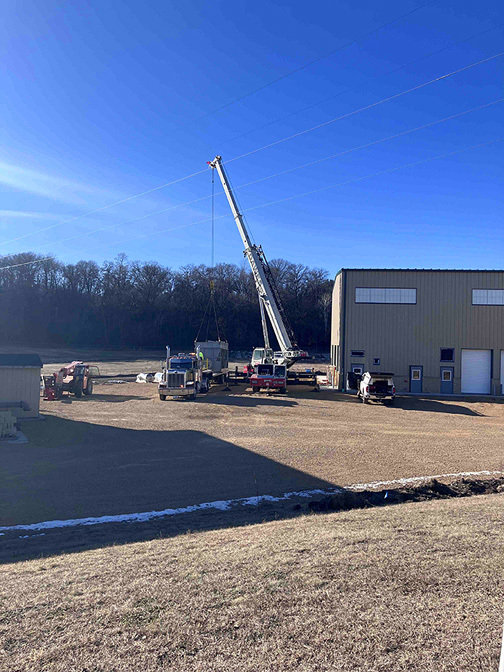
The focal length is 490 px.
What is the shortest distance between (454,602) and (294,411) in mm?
22162

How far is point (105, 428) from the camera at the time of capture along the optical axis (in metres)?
21.3

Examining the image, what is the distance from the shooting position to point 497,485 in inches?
518

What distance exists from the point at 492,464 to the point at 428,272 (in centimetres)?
2370

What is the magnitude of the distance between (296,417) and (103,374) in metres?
32.1

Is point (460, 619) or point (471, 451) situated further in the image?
point (471, 451)

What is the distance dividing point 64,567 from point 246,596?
2814 mm

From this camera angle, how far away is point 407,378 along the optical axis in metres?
37.1

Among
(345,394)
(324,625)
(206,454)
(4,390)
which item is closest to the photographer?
(324,625)

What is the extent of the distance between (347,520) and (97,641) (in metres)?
5.48

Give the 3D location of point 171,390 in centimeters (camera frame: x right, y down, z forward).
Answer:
(-506, 343, 3084)

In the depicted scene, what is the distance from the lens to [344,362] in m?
37.8

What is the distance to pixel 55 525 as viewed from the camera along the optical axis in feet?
31.6

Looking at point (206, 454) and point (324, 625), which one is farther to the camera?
point (206, 454)

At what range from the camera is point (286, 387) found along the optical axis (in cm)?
3703

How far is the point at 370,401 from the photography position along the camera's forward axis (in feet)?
107

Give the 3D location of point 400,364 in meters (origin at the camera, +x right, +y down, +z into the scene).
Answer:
(11.26, 2.16, 37.19)

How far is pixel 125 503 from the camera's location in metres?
11.3

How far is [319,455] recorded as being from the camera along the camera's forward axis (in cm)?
1659

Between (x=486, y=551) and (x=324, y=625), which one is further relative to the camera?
(x=486, y=551)

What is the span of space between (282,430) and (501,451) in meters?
8.47

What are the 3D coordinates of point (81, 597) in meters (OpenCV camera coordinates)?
(-1.87, 2.86, 5.37)

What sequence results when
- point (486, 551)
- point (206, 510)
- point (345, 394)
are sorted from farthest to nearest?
point (345, 394) → point (206, 510) → point (486, 551)
